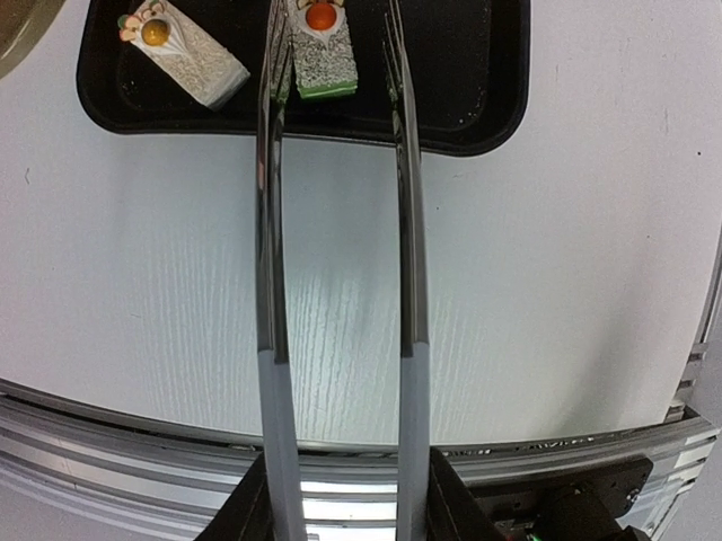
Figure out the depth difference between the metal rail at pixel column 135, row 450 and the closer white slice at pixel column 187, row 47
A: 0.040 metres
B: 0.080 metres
B: 0.080 metres
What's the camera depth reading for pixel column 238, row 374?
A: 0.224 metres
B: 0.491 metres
A: 0.224 metres
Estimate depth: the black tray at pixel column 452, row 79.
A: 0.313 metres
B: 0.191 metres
B: 0.191 metres
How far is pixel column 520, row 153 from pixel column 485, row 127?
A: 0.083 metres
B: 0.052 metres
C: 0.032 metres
C: 0.032 metres
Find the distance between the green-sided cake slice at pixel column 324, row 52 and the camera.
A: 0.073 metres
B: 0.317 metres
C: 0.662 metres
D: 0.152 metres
D: 0.152 metres
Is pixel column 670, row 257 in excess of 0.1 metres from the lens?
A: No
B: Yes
B: Yes
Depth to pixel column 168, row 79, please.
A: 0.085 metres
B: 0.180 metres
B: 0.180 metres
